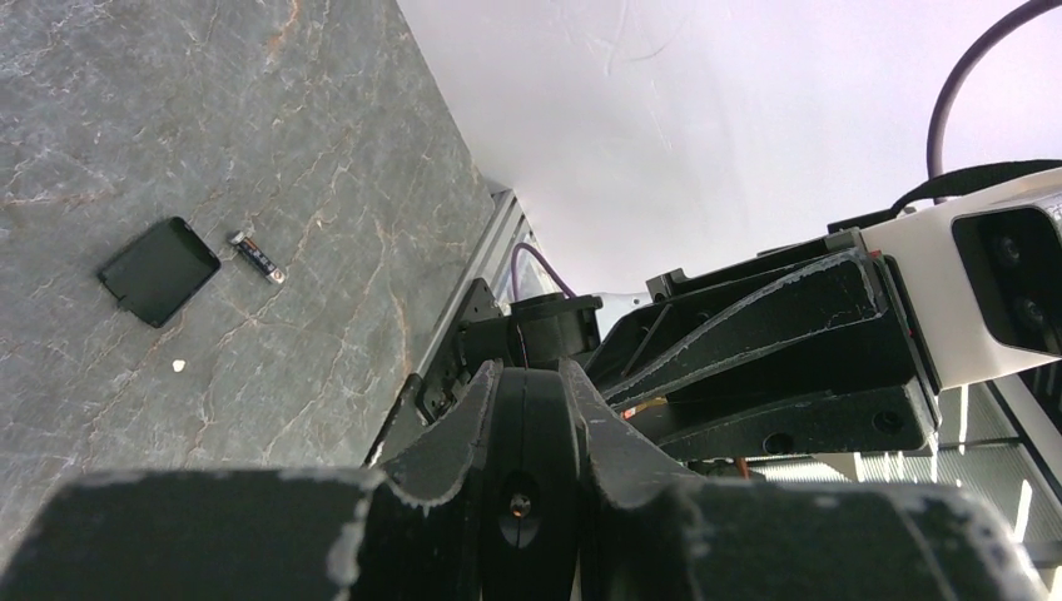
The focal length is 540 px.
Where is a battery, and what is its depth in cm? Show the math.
Location: (241, 241)
Edge pixels: (234, 234), (282, 282)
Span in pixels = √((282 − 234)² + (282 − 234)²) = 68 px
Actual span ≈ 4.2 cm
Depth = focal length × actual span / span in pixels = 540 × 4.2 / 68 = 33.4 cm
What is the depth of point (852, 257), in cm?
16.6
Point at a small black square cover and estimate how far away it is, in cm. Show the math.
Location: (167, 263)
Edge pixels: (122, 307), (195, 234)
Span in pixels = √((195 − 122)² + (307 − 234)²) = 103 px
Actual span ≈ 5.8 cm
Depth = focal length × actual span / span in pixels = 540 × 5.8 / 103 = 30.4 cm
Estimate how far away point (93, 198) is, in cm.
27.2
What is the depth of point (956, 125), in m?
0.627
